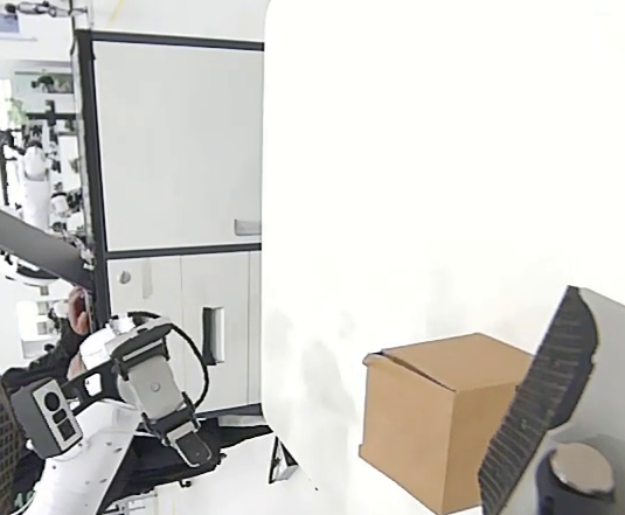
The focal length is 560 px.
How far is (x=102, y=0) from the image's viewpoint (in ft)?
18.089

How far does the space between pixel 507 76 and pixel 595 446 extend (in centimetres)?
33.5

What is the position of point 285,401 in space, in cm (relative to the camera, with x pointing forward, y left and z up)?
(74.3, 4.4, -19.3)

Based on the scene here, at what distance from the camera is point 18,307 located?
5.615 m

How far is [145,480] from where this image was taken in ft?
3.926

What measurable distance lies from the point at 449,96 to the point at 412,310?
6.75 inches

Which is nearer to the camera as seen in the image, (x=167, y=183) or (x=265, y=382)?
(x=265, y=382)

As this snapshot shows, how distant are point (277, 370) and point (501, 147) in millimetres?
490

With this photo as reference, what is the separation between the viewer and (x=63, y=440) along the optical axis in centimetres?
48.1

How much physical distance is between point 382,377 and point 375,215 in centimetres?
20.6

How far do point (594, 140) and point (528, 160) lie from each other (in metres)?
0.049

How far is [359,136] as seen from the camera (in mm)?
547

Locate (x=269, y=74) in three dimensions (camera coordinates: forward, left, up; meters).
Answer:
(0.747, 0.064, 0.239)

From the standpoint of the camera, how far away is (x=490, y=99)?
1.262 feet

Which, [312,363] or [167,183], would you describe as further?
[167,183]

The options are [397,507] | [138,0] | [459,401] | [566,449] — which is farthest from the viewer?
[138,0]

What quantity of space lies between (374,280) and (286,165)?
242 mm

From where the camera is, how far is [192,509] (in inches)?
176.02

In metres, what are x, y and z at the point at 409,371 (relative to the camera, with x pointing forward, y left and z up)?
(0.332, -0.054, -0.068)

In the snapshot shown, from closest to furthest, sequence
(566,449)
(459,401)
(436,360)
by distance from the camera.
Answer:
(566,449) → (459,401) → (436,360)

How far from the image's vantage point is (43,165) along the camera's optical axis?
2045mm

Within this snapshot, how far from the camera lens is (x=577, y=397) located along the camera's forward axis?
0.080 metres
